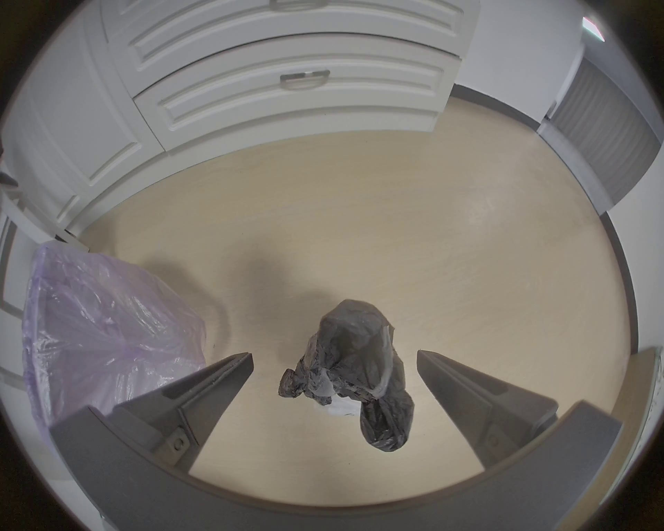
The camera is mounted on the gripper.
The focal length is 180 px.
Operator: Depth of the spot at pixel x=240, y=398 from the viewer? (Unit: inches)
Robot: 8.2 in
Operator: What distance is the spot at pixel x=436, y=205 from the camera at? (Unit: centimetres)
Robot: 33.6 cm
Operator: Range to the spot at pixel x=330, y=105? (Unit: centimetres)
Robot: 35.0 cm
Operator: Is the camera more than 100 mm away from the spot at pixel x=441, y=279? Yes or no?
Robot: Yes
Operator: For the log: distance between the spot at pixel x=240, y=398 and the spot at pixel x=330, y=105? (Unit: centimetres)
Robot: 61.8 cm
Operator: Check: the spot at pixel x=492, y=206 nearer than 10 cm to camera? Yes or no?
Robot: No
